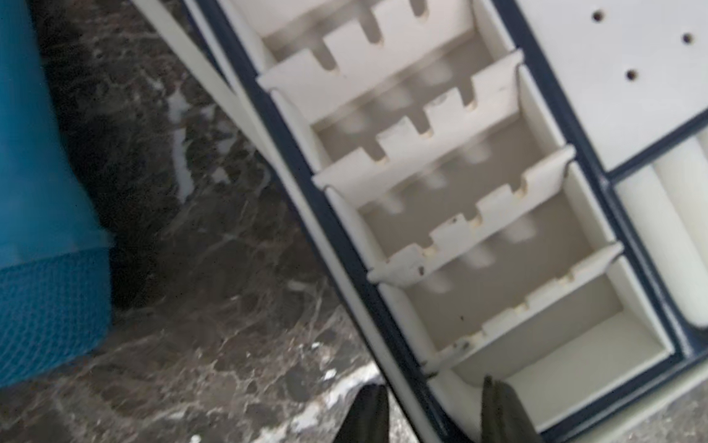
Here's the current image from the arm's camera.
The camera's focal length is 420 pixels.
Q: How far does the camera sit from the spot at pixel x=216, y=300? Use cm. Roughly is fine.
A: Approximately 17 centimeters
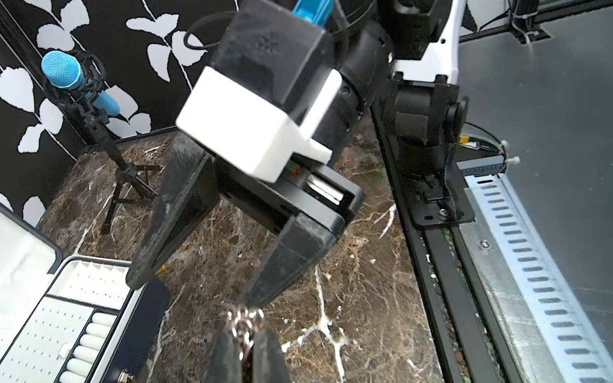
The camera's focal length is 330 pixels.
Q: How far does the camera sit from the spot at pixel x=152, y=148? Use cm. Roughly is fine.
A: Approximately 72 centimeters
